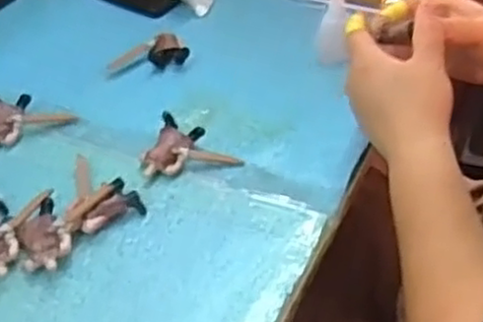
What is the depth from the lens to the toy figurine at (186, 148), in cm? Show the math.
Opposite edges: (140, 162), (243, 162)
Real size parallel to the image plane ~ 8.4 cm
Size in the image = 243 - 140 = 103 px
Focal length ~ 720 px
Distance from the camera = focal length * real size / size in the image = 720 * 8.4 / 103 = 58.7 cm
